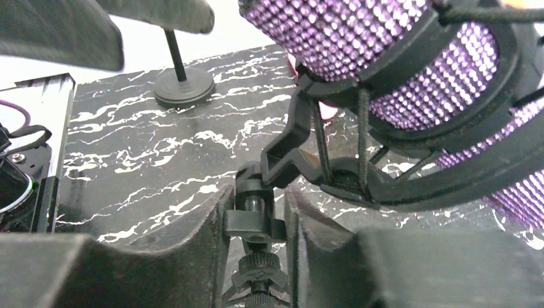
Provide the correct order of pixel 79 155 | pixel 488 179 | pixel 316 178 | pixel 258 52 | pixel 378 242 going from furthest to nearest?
pixel 258 52
pixel 79 155
pixel 316 178
pixel 488 179
pixel 378 242

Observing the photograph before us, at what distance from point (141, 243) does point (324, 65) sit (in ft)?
0.240

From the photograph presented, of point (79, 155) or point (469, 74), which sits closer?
point (469, 74)

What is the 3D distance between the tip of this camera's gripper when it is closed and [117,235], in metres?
0.254

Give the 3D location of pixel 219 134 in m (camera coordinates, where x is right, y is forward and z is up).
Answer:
(-0.084, 0.436, 0.035)

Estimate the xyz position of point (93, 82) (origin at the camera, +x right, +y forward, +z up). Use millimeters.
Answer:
(-354, 546, 147)

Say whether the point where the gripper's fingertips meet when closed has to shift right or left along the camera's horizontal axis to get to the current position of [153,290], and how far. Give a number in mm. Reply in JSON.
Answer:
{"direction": "left", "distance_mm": 19}

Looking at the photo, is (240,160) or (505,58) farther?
(240,160)

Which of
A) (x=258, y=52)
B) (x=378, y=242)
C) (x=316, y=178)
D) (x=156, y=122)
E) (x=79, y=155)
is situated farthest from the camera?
(x=258, y=52)

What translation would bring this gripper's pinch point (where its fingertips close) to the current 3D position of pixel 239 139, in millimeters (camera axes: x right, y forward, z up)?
(-43, 278, 44)

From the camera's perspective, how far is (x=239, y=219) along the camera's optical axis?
0.409 feet

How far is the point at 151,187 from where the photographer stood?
36.7 cm

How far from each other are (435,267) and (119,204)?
38.5 centimetres

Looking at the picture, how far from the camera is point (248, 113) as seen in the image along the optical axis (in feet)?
1.541

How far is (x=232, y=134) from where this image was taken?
1.428 feet

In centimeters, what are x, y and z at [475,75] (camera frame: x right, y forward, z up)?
(6.5, 8.9, 2.6)

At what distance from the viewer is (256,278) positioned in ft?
0.652

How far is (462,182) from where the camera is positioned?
81 millimetres

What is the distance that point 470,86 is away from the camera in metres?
0.090

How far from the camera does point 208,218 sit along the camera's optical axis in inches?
4.24

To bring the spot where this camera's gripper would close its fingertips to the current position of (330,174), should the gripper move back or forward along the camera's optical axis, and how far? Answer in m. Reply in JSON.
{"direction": "back", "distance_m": 0.034}

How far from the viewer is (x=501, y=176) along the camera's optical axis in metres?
0.076

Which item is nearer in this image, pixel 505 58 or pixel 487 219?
pixel 505 58

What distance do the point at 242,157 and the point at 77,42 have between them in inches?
13.01

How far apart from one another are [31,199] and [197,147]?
21.4 cm

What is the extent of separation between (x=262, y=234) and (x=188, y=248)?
0.047 metres

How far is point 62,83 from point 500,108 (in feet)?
2.244
